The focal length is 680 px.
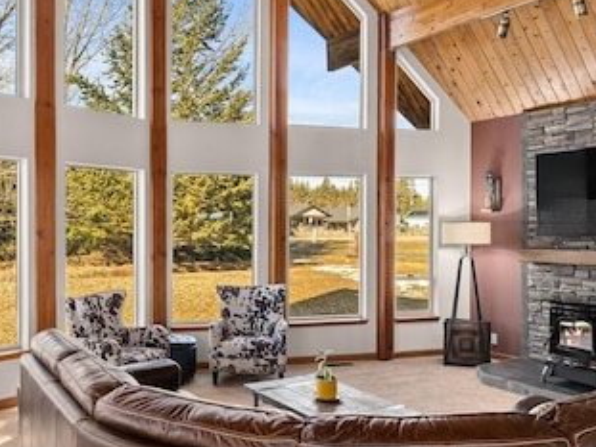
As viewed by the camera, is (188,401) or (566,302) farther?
(566,302)

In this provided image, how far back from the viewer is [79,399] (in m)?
2.79

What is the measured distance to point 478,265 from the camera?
820cm

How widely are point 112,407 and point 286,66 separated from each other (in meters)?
5.29

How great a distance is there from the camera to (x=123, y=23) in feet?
21.4

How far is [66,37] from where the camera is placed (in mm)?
6005

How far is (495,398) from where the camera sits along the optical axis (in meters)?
6.30

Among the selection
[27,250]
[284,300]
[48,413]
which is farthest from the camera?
[284,300]

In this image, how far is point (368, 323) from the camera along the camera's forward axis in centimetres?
772

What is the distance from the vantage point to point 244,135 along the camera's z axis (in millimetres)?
7107

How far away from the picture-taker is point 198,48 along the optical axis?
22.9 feet

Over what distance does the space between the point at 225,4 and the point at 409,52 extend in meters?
2.24

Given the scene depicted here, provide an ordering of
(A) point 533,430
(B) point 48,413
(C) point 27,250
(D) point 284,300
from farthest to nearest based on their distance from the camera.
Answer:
1. (D) point 284,300
2. (C) point 27,250
3. (B) point 48,413
4. (A) point 533,430

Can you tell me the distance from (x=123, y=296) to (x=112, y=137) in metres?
1.50

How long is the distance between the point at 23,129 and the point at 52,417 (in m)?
3.30

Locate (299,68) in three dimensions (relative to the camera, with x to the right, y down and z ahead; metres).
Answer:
(0.02, -1.73, 7.46)

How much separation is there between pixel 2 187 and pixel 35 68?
105 cm

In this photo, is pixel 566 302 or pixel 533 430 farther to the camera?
pixel 566 302

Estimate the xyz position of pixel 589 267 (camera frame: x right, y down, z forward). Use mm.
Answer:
(2930, 428, 7078)

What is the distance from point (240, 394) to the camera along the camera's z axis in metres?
6.17

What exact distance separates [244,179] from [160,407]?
4.91m

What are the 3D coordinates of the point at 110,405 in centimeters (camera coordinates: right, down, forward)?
(-70, 67, 254)

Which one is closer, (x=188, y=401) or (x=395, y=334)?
(x=188, y=401)
